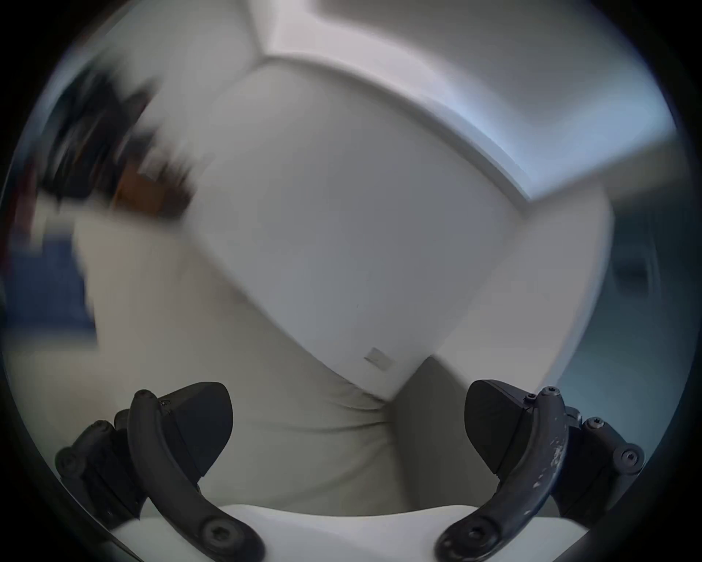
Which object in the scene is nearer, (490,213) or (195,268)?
(195,268)

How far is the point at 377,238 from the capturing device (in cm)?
132.1

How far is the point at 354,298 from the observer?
4.346 feet

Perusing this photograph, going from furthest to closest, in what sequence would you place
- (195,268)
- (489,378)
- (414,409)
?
(195,268) > (414,409) > (489,378)

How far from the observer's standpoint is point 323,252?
1333mm

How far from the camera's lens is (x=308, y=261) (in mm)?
1337

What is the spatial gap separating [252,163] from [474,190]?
5.716 ft

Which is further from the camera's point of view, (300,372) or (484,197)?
(484,197)

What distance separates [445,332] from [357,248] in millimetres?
823

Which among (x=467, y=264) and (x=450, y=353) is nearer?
(x=450, y=353)

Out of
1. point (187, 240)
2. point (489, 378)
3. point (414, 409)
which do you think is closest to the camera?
point (489, 378)

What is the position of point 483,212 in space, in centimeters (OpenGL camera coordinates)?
(99.5, 51.4, -129.7)

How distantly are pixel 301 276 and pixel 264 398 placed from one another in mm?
818

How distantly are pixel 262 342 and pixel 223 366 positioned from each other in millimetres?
358

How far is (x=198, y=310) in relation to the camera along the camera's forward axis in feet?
2.71

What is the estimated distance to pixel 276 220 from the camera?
1.35 m

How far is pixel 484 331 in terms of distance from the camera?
3.190ft

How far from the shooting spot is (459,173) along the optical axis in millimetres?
1304

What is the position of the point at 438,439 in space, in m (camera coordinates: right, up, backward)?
(0.355, -0.642, -0.633)

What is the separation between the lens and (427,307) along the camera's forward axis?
51.41 inches

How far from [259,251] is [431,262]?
1.18 metres

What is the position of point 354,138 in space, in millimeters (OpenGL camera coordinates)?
(26, 1079, -1327)

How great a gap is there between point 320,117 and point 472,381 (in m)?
2.05
